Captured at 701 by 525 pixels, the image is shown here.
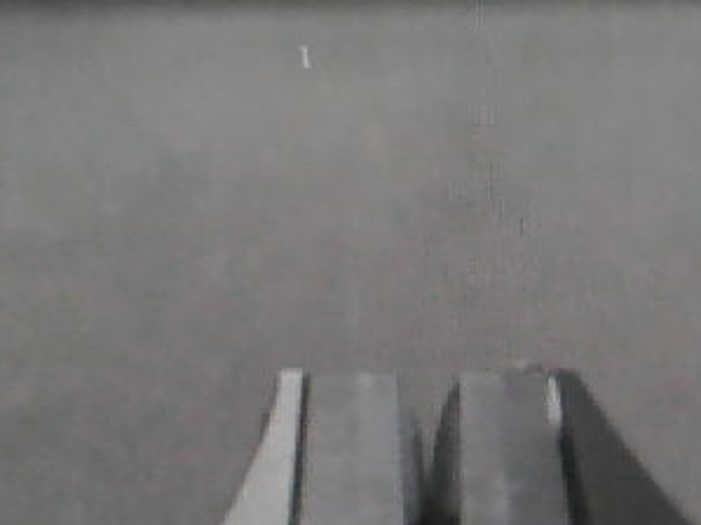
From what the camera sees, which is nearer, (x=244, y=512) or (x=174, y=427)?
(x=244, y=512)

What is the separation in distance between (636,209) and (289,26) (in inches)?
12.12

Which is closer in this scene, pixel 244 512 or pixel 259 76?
pixel 244 512

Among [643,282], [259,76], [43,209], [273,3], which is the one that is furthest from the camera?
[273,3]

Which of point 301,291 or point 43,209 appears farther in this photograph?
point 43,209

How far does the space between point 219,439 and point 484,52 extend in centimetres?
35.3

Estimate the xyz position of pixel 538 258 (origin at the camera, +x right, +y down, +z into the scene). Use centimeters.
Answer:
(9.4, -0.2, 57.6)

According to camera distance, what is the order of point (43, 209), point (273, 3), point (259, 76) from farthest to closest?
point (273, 3), point (259, 76), point (43, 209)

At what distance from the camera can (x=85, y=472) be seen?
49.4 centimetres

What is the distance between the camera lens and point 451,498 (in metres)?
0.097

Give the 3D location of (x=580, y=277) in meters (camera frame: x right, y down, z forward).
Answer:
(0.112, 0.008, 0.562)

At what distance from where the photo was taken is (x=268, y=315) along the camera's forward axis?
0.559 m

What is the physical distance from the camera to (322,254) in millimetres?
592

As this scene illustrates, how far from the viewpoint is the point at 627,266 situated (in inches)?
22.26

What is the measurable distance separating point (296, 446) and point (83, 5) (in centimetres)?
79.0

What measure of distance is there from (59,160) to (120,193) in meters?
0.055

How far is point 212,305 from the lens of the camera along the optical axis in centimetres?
56.9

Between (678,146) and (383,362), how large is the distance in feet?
0.764

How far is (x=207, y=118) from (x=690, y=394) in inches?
13.58

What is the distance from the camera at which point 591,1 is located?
0.792 m

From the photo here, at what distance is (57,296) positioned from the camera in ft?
1.918

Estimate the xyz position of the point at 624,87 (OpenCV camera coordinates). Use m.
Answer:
(0.168, -0.107, 0.696)

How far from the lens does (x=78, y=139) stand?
69.8 cm
